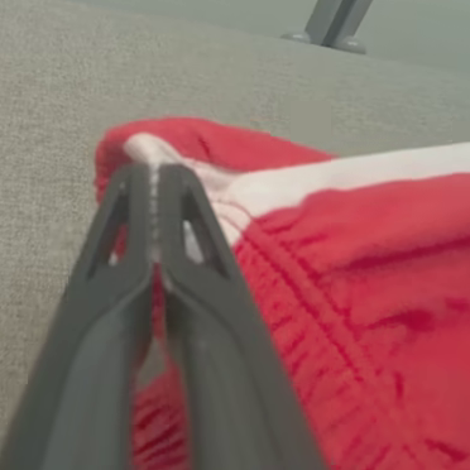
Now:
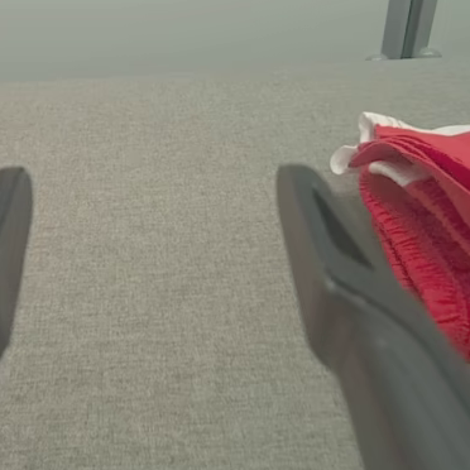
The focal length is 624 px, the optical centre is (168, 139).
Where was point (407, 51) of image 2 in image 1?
[331, 36]
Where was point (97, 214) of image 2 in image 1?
out of view
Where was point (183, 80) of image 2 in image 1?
[69, 15]
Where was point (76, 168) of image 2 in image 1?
out of view
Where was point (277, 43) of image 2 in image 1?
out of view
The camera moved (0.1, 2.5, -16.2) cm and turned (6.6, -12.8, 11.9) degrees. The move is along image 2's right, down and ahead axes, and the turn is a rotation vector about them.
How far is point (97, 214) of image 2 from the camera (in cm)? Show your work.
Match in image 1: out of view, so can't triangulate
Depth ≈ 33.8 cm
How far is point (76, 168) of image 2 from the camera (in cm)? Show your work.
Match in image 1: out of view, so can't triangulate
Depth ≈ 38.2 cm
